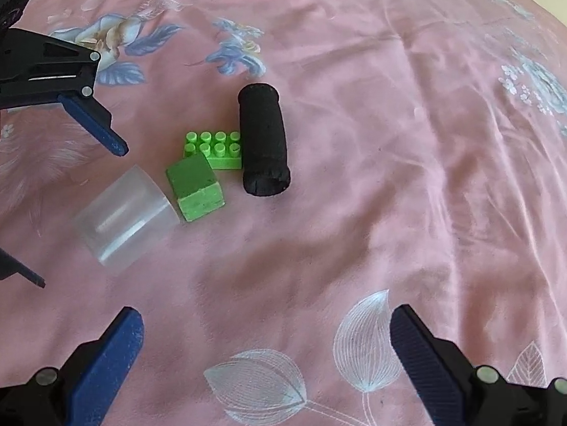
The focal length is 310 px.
Which horizontal direction in the camera image points from the black cylinder at pixel [267, 176] toward the translucent plastic cup: right or left? left
If the robot shifts sideways to the camera's left, does it go toward or away from the translucent plastic cup? toward
